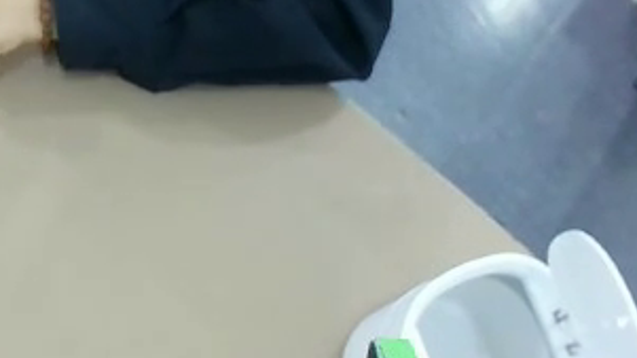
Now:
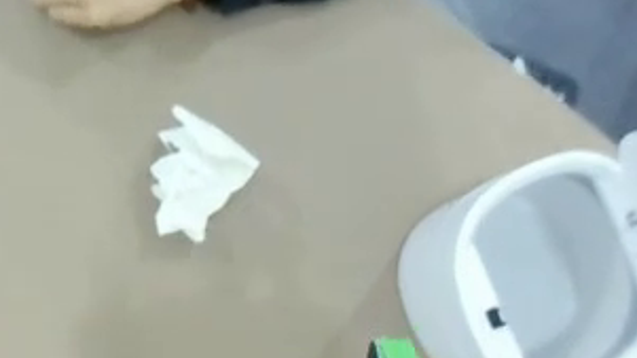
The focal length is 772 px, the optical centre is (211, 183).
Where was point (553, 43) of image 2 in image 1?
[485, 189]
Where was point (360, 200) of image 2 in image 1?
[311, 296]
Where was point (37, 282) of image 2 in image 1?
[8, 345]
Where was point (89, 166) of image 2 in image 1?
[67, 244]
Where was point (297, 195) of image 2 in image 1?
[254, 288]
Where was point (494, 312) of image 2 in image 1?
out of view
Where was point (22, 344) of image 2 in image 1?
out of view
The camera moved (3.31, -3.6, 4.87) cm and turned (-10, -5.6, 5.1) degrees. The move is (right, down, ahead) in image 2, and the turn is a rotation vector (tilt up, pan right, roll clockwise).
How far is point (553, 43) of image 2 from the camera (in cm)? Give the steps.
In image 1: (485, 189)
Lens distortion: too large to triangulate
Estimated depth ≈ 147.8 cm
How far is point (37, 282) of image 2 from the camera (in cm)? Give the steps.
In image 1: (8, 345)
Lens distortion: too large to triangulate
Estimated depth ≈ 51.9 cm
